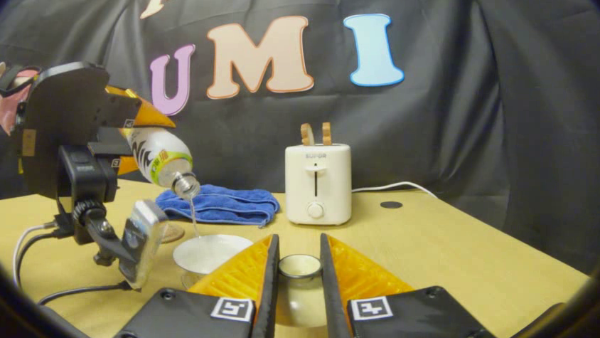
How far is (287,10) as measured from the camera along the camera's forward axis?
0.694 m

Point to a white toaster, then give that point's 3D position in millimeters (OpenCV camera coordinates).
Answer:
[318, 183], at (34, 31, 431)

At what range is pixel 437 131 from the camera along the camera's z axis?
0.619 m

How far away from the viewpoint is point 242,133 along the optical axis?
0.808 m

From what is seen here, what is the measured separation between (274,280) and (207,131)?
84.1 cm

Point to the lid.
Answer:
(299, 289)

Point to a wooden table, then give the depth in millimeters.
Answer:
[458,267], 222 millimeters

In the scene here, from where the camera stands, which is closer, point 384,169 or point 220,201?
point 220,201

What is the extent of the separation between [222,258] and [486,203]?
79.5cm

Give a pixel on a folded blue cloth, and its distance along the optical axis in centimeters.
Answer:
(220, 204), 48.9 centimeters

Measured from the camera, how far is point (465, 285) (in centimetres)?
17.9

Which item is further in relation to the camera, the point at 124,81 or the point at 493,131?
the point at 124,81

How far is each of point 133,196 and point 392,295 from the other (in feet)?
2.630

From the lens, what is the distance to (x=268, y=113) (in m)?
0.777

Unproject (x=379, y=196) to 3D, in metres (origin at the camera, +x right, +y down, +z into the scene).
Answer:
(0.237, 0.099, 0.654)

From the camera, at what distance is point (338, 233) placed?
40.9cm

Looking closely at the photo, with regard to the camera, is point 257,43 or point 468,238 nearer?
point 468,238

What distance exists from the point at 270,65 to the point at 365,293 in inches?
32.87

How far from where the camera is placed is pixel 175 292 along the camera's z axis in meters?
0.069

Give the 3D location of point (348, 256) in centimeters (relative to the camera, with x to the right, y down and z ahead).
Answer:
(2.7, 5.7, 12.0)

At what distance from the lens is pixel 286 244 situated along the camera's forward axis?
1.217 ft
